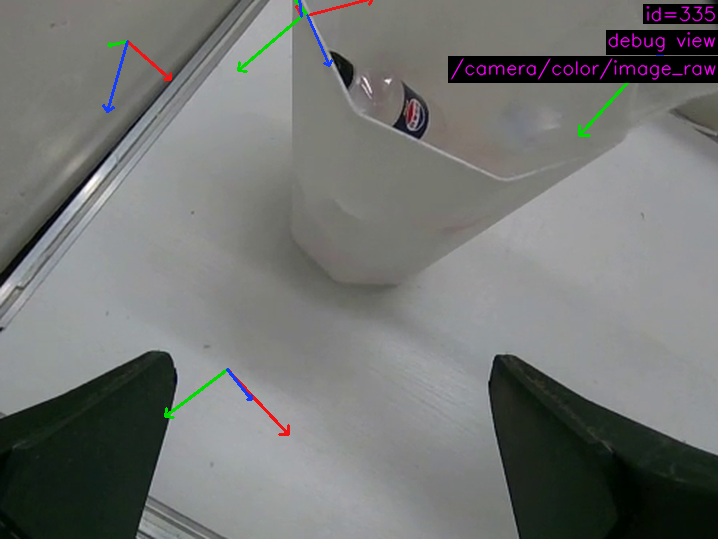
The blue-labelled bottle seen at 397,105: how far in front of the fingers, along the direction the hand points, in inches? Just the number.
14.6
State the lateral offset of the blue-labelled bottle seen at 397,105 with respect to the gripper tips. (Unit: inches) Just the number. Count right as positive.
1.8
